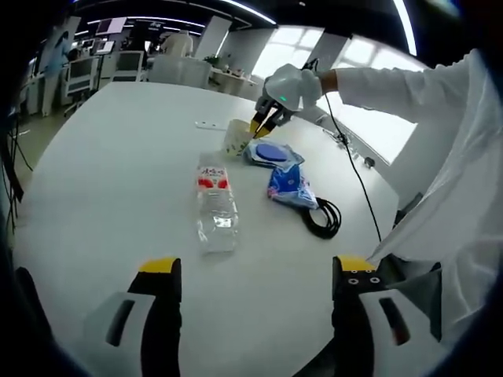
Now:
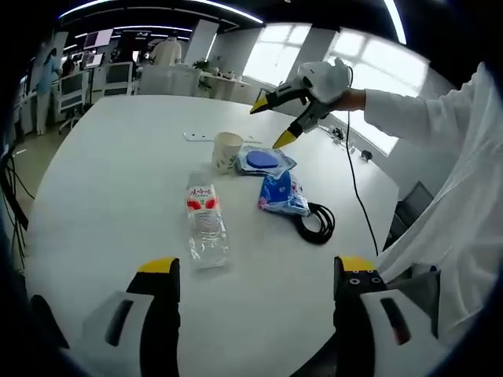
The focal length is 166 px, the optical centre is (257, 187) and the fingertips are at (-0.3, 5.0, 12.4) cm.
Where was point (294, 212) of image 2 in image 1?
[302, 204]
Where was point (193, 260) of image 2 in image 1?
[201, 242]
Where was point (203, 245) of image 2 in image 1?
[213, 224]
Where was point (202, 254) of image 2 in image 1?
[211, 235]
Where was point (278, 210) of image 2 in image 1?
[287, 200]
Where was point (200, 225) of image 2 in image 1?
[211, 203]
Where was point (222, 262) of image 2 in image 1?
[231, 246]
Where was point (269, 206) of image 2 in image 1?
[279, 196]
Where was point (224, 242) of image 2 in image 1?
[234, 225]
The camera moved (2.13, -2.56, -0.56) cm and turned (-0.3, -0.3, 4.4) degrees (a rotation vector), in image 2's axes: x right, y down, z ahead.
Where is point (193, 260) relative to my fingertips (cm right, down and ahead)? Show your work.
Match in image 1: (201, 242)
Lens distortion: too large to triangulate
Depth ≈ 20.2 cm
Right of the camera ≈ -8.8 cm
Down from the camera ≈ 10.1 cm
From the fingertips = (right, down, depth) - fingertips = (-8.8, 10.1, 20.2) - (-0.3, 5.0, 12.4) = (-8.5, 5.1, 7.8) cm
Between the fingers? no
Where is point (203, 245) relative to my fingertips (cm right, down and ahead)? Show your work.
Match in image 1: (213, 224)
Lens distortion: too large to triangulate
Depth ≈ 19.4 cm
Right of the camera ≈ -6.9 cm
Down from the camera ≈ 7.4 cm
From the fingertips = (right, down, depth) - fingertips = (-6.9, 7.4, 19.4) - (-0.3, 5.0, 12.4) = (-6.6, 2.4, 7.0) cm
Between the fingers? no
